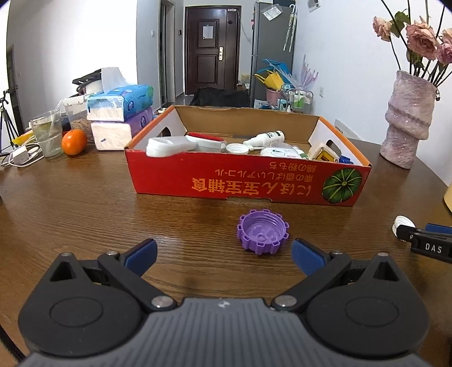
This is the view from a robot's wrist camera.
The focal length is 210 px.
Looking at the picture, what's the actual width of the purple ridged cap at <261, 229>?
Edge to edge, the purple ridged cap at <261, 229> spans 5.1 centimeters.

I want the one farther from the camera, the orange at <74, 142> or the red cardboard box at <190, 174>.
When the orange at <74, 142> and the red cardboard box at <190, 174> are compared by camera distance, the farther is the orange.

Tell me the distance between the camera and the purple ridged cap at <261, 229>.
The purple ridged cap at <261, 229> appears at a camera distance of 22.1 centimeters.

